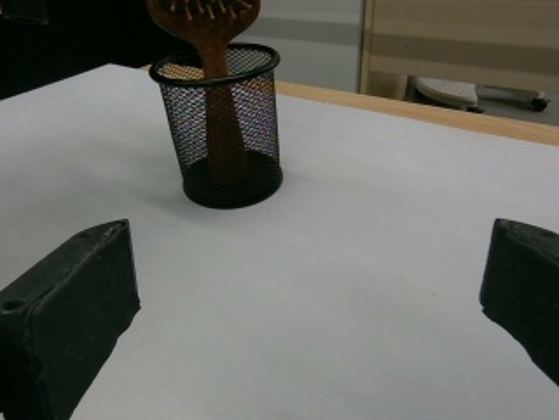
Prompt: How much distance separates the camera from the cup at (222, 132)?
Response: 260 mm.

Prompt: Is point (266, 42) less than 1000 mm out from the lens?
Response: Nope.

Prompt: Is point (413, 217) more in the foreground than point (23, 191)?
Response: Yep.

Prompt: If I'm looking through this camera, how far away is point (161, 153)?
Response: 370 mm.

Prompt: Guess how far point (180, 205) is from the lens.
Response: 298 mm.

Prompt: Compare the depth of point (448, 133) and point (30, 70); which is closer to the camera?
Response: Point (448, 133).

